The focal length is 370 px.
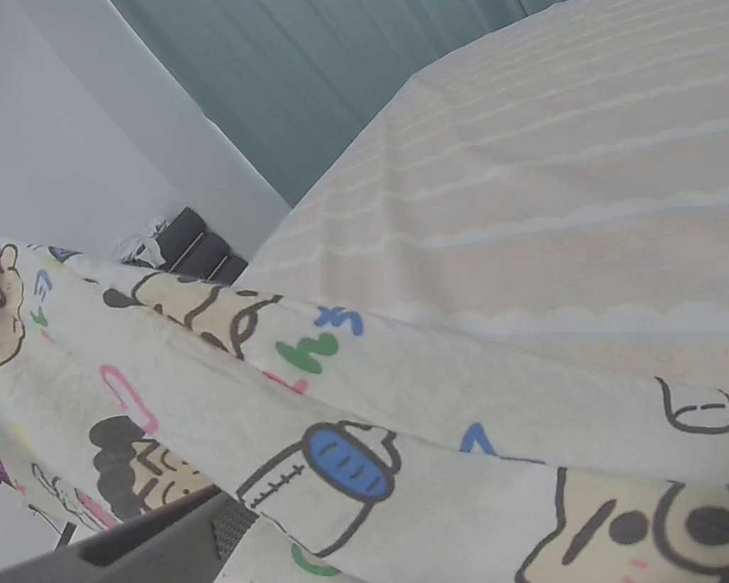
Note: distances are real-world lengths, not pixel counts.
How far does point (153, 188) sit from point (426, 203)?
189.7 centimetres

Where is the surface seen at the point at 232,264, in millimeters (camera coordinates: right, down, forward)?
(-721, -145, 1980)

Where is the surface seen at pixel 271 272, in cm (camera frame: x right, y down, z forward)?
(-12.4, -2.5, 49.1)

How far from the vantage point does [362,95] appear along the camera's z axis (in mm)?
1518

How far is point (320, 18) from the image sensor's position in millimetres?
1294

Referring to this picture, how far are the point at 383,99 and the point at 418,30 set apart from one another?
13.92 inches

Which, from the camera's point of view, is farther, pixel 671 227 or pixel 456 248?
pixel 456 248

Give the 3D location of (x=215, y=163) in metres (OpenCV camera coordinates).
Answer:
(-0.838, -0.699, 1.943)

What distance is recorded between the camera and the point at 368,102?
1.540 meters

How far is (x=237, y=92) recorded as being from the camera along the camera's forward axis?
1.737 metres

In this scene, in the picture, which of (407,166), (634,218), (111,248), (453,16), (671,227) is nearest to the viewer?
(671,227)

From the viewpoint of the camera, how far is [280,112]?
69.18 inches

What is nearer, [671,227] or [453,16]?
[671,227]

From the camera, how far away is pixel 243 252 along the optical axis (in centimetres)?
204.6

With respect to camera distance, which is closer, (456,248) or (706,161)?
(706,161)

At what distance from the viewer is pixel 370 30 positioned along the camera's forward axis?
4.144ft

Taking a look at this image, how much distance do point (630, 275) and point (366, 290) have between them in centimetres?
18.6

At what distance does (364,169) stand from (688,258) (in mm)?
483

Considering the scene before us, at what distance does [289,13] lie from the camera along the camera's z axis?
51.83 inches

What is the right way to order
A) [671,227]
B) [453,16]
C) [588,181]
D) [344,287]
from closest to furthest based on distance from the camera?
[671,227] < [588,181] < [344,287] < [453,16]

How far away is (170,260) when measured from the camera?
5.774ft

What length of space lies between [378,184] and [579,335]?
0.345 metres

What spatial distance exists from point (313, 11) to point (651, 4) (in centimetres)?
131.0
